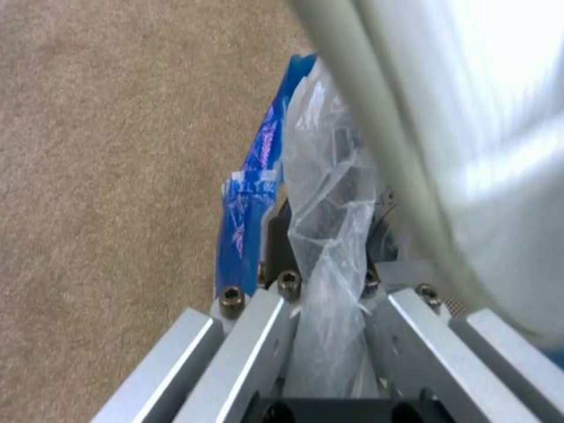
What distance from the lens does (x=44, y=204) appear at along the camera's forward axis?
32.8cm

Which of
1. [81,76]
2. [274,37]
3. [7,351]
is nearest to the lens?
[7,351]

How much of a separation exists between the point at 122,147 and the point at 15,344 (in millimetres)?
196

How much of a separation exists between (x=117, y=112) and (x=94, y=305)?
187 millimetres

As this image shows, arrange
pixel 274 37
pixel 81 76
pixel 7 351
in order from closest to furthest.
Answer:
pixel 7 351
pixel 81 76
pixel 274 37

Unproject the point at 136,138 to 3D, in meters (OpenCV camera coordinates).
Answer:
(-0.189, -0.073, 0.370)

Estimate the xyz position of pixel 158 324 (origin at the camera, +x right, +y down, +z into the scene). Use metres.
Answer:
(-0.140, 0.096, 0.323)

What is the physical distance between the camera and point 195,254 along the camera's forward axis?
350 millimetres

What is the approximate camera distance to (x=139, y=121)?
14.81 inches

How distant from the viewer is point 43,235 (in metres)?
0.320

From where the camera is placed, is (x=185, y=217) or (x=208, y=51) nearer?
(x=185, y=217)

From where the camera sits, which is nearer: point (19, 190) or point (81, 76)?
point (19, 190)

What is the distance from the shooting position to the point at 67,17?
38.9 centimetres

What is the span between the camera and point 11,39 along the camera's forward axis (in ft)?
1.203

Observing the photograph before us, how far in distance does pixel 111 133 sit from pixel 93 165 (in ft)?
0.130

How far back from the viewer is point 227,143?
1.291 ft

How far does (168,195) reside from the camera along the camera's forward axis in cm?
36.1

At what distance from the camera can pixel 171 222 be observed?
1.162 feet

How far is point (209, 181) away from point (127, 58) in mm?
179

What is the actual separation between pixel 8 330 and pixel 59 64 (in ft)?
0.832

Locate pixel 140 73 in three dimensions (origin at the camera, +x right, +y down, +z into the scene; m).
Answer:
(-0.195, -0.145, 0.392)

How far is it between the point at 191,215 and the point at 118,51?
209 mm

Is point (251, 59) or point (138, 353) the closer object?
point (138, 353)
